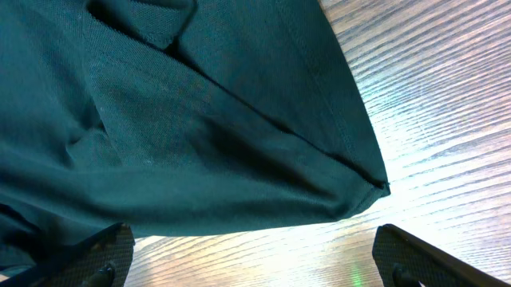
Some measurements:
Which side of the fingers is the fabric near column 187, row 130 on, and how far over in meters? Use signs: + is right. -0.046
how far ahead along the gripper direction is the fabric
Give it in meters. 0.094
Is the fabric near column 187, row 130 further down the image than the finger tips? no
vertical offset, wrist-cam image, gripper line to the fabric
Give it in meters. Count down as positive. -0.004
